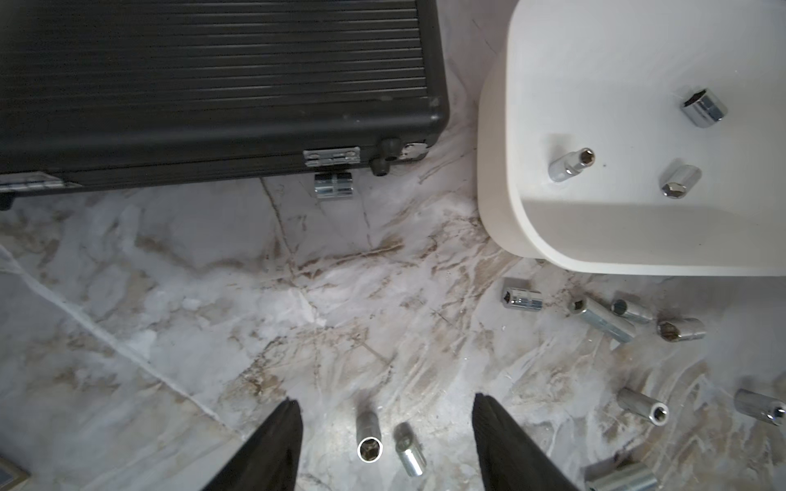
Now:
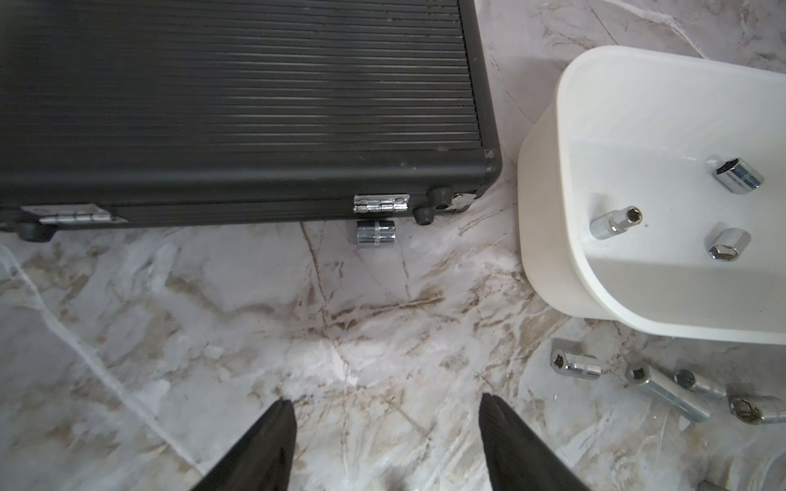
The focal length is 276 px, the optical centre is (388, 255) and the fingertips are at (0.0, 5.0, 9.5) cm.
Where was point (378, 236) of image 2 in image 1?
[335, 189]
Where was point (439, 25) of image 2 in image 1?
out of view
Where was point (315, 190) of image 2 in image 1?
[262, 147]
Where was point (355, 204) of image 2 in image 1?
[306, 159]
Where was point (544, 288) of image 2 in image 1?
[495, 232]
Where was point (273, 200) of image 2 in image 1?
[222, 159]
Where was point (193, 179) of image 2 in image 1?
[133, 142]
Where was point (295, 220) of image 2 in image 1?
[254, 176]
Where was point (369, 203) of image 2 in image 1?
[321, 157]
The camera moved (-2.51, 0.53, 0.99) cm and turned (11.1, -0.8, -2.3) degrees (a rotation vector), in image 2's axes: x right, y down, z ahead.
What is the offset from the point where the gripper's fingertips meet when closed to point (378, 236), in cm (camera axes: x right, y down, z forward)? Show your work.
Match in image 1: (335, 189)
Lens distortion: small
Corrected for the turn = (335, 189) rotated by (-11.1, 0.8, 2.3) degrees = (342, 242)
Shift in x = 342 - 378 = -36 px
Pixels from centre = 342 - 388 = -46 px
Depth = (focal length * move right - pixels from centre * move ahead) / shift = (276 * (-2.51) - (-46) * 0.99) / (-36) = (-692.76 - (-45.54)) / (-36) = -647.22 / (-36) = 18.0 cm
Right of the camera = (x - centre x) * depth / focal length = (378 - 388) * 18.0 / 276 = -0.7 cm
Down from the camera = (y - centre y) * depth / focal length = (236 - 255) * 18.0 / 276 = -1.2 cm
Offset = (right, down, depth) - fingertips = (-0.7, -1.2, 18.0) - (0.0, 5.0, 9.5) = (-0.7, -6.2, 8.5) cm
Is that point where the fingertips would close? no
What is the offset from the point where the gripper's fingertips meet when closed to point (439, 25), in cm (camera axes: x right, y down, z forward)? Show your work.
Match in image 1: out of view, so can't triangulate
Depth by eye ≈ 16.4 cm
Right of the camera ≈ 3.0 cm
Down from the camera ≈ -12.8 cm
Offset = (right, down, depth) - fingertips = (3.0, -12.8, 16.4) - (0.0, 5.0, 9.5) = (3.0, -17.8, 6.9) cm
Is that point where the fingertips would close? no
